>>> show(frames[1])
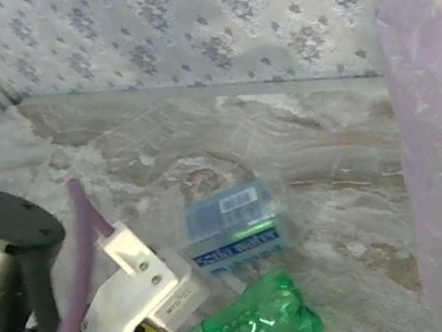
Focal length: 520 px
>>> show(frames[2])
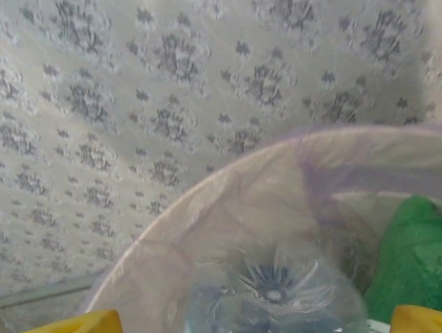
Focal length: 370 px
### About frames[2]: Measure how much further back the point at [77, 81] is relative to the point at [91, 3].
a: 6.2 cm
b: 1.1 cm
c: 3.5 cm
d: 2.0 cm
a

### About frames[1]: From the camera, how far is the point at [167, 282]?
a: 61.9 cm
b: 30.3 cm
b

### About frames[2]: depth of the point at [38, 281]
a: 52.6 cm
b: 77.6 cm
b

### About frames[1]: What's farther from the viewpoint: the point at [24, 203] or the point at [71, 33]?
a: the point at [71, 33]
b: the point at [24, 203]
a

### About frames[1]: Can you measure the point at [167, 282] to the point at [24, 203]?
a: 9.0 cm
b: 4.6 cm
a

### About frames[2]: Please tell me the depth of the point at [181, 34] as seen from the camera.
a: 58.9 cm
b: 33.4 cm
b

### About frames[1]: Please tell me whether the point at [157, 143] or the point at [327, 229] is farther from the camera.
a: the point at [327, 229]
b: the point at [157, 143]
b

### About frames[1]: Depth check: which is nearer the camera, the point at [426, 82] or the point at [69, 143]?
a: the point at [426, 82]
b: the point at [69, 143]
a

